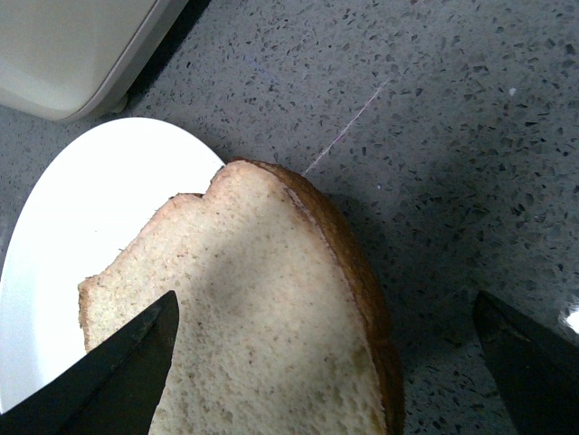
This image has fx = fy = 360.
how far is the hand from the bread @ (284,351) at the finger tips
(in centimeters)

1.6

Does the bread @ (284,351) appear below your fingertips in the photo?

yes

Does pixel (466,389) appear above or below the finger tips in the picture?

below

